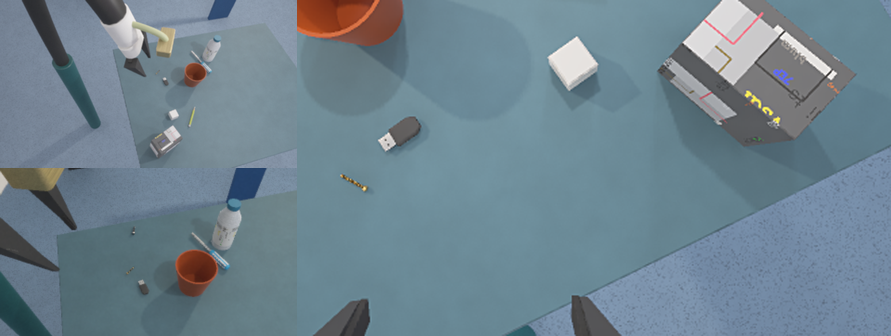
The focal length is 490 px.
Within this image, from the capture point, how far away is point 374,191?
412mm

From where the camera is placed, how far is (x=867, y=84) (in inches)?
17.06

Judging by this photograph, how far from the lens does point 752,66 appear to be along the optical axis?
1.092 ft

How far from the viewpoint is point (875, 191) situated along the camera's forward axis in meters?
1.329

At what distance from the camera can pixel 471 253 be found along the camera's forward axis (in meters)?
0.416

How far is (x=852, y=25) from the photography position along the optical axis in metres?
0.433

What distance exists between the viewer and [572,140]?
0.421 meters
